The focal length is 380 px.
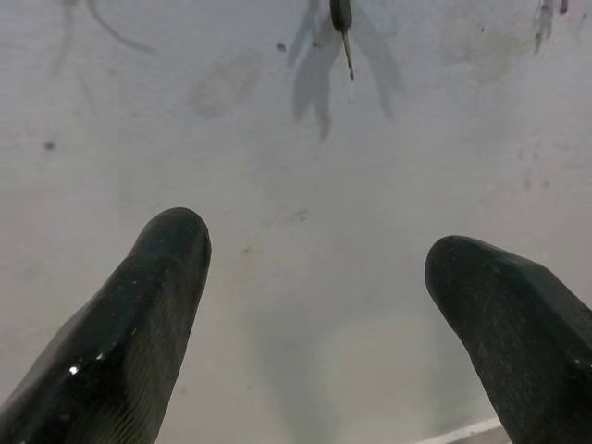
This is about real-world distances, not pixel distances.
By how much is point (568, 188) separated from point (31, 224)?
63.9 centimetres

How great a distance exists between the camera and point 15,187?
37.2 centimetres

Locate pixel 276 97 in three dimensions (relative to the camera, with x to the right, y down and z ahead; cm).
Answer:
(-1.9, -11.9, 37.5)

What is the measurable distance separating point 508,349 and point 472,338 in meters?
0.014

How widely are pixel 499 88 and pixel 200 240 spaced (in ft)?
1.411

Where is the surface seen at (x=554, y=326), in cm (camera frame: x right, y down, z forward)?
(4.3, 1.8, 6.3)

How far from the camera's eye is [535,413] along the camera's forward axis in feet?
0.216

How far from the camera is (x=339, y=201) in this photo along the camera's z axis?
43.9cm

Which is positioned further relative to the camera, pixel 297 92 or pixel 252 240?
pixel 252 240

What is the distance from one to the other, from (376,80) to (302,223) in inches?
6.84

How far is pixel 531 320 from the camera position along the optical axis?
0.219 ft

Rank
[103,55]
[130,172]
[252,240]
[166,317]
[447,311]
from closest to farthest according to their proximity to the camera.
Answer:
1. [166,317]
2. [447,311]
3. [103,55]
4. [130,172]
5. [252,240]

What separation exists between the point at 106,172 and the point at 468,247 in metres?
0.373

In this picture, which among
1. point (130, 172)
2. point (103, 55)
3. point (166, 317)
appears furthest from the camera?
point (130, 172)

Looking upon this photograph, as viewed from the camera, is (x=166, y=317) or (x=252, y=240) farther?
(x=252, y=240)

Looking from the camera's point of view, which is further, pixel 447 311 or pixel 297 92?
pixel 297 92

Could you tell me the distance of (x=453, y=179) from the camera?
45.6cm

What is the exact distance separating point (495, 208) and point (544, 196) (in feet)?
0.230

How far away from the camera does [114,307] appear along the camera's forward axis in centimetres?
6.2

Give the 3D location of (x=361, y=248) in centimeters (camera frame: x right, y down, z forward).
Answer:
(8.2, 3.7, 47.5)

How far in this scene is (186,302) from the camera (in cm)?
8.3

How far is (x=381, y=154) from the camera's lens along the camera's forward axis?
0.422m

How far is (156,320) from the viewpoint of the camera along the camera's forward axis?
2.62 inches
